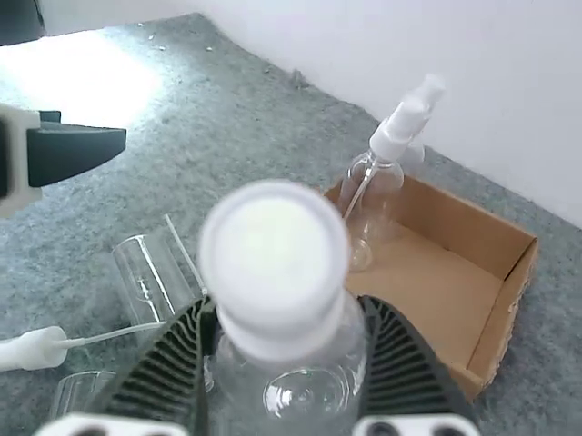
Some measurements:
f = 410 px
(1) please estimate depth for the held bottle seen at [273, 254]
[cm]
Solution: Estimated at 8.0 centimeters.
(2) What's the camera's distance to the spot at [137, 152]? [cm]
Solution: It's roughly 42.1 centimeters from the lens.
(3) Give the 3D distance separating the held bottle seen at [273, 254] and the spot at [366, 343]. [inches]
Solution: The distance is about 1.8 inches.
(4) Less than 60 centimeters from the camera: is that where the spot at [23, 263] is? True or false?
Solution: True.
